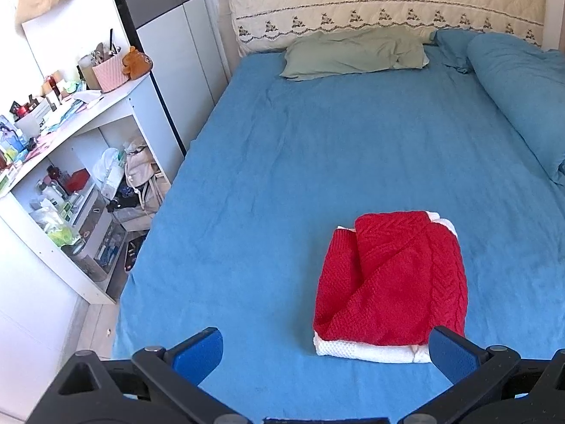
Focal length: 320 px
To move the quilted headboard @ (385, 6) to the centre of the picture, should it be slid right or left?
Left
Bucketing x into two bins where bin 0 is the left half, which does the red sweater @ (392, 279) fall in, column 0 or column 1?
Column 1
If the photo were rotated 180 degrees, which side would the red sweater @ (392, 279) end up on, right or left?
Left
